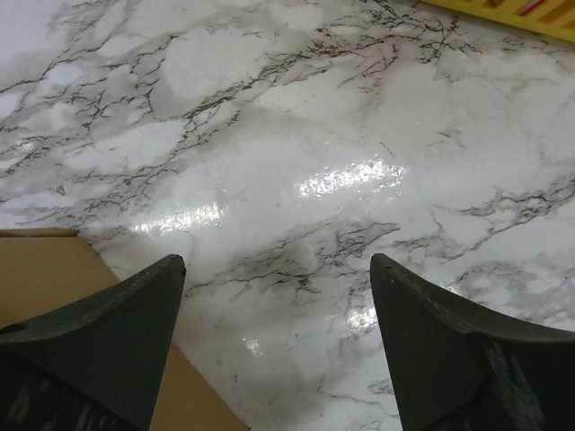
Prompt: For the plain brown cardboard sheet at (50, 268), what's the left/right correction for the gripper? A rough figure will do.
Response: 11 centimetres to the left

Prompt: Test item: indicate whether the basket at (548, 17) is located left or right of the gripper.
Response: right

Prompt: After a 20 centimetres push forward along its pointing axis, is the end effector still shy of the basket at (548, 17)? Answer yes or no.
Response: no

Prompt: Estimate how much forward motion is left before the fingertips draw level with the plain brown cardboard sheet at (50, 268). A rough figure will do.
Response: ~1 centimetre

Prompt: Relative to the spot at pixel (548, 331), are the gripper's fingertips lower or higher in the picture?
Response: higher

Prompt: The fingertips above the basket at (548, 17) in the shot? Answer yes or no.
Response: no

